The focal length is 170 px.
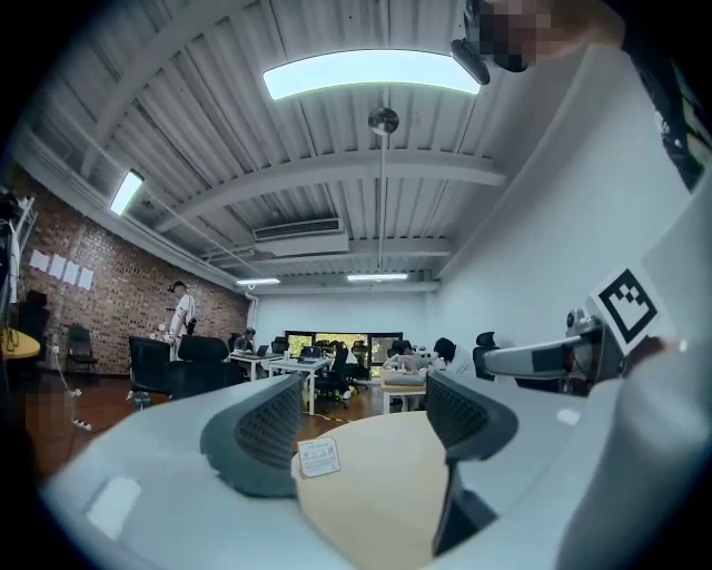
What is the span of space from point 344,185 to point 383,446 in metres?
2.334

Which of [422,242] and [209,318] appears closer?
[422,242]

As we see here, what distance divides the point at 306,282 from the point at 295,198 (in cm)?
271.1

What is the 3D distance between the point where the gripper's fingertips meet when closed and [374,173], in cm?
172.9

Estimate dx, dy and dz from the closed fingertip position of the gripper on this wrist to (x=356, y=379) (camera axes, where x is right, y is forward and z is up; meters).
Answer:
(-0.118, 3.840, -2.151)

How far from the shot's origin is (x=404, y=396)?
2.081 m

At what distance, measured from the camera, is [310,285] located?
4132 millimetres

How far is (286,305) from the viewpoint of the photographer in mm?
4564

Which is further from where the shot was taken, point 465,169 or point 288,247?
point 288,247

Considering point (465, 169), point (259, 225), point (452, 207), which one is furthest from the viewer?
point (259, 225)

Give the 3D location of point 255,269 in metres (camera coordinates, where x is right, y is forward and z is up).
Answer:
(-2.432, 3.507, 0.489)

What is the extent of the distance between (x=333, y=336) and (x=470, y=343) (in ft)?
10.423

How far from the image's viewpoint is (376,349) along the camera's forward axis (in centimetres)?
436.1

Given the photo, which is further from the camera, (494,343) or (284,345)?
(284,345)

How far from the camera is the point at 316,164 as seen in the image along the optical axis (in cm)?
140.3

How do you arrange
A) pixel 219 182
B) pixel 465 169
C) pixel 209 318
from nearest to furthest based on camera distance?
pixel 465 169 → pixel 219 182 → pixel 209 318

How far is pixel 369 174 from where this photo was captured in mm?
1404

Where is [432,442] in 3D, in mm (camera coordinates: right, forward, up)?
(277, 495, -589)

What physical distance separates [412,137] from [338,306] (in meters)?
3.899

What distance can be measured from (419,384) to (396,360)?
1.035 meters

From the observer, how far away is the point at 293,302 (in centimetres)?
456.8

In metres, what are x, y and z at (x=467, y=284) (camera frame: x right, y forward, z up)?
(1.751, 2.501, 0.111)

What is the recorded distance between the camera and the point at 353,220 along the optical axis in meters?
2.505

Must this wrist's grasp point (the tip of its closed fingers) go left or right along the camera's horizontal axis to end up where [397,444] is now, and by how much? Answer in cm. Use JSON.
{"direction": "right", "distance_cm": 13.3}

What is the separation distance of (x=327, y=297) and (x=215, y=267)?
2886mm

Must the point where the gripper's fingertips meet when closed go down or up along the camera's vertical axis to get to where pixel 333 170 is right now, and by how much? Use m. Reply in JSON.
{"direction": "up", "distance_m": 1.173}

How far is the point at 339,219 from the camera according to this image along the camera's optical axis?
2.169 meters
